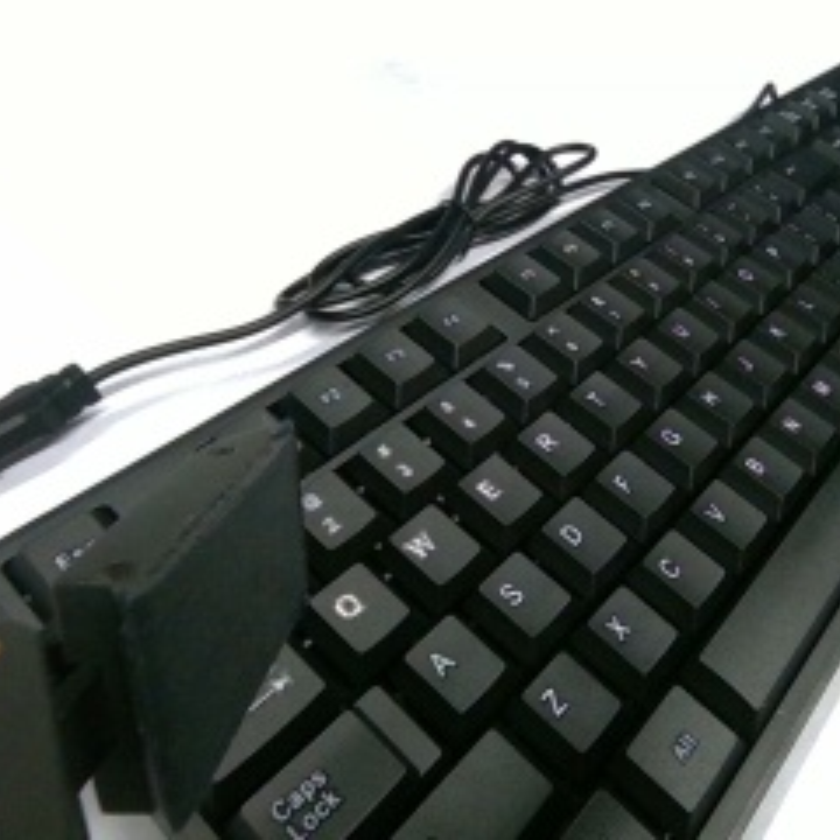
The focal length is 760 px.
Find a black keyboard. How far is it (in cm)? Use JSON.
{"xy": [603, 432], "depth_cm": 17.6}
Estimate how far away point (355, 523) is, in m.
0.147
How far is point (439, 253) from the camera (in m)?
0.224
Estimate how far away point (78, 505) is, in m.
0.142
